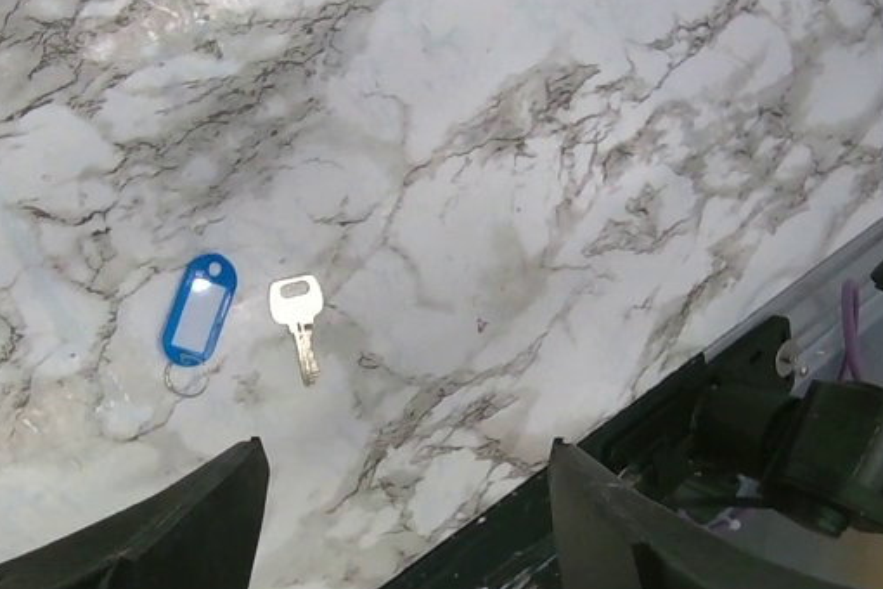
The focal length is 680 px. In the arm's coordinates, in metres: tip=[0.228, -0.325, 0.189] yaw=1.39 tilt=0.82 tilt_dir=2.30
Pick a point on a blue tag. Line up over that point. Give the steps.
Blue tag: at (206, 291)
Where the gripper would land: (199, 333)
Error right in the picture ≈ 0.004 m
Error up in the picture ≈ 0.017 m
Picture right, in the arm's axes = (cos(yaw), sin(yaw)) = (cos(1.39), sin(1.39)) = (0.180, 0.984)
Picture up, in the arm's axes = (-sin(yaw), cos(yaw)) = (-0.984, 0.180)
Move = error right × picture right + error up × picture up = 0.004 × (0.180, 0.984) + 0.017 × (-0.984, 0.180) = (-0.016, 0.007) m
New position = tip + move = (0.228, -0.325) + (-0.016, 0.007) = (0.212, -0.318) m
Distance to move = √((-0.016)² + 0.007²) = 0.017 m
Lined up before the move (within 0.02 m)? 0.017 < 0.02, so yes
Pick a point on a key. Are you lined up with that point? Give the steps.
Key: at (295, 297)
Where the gripper would land: (199, 333)
Error right in the picture ≈ 0.044 m
Error up in the picture ≈ 0.011 m
Picture right, in the arm's axes = (cos(yaw), sin(yaw)) = (cos(1.39), sin(1.39)) = (0.180, 0.984)
Picture up, in the arm's axes = (-sin(yaw), cos(yaw)) = (-0.984, 0.180)
Move = error right × picture right + error up × picture up = 0.044 × (0.180, 0.984) + 0.011 × (-0.984, 0.180) = (-0.003, 0.045) m
New position = tip + move = (0.228, -0.325) + (-0.003, 0.045) = (0.225, -0.280) m
Distance to move = √((-0.003)² + 0.045²) = 0.045 m
Lined up (within 0.02 m)? 0.045 ≥ 0.02, so no
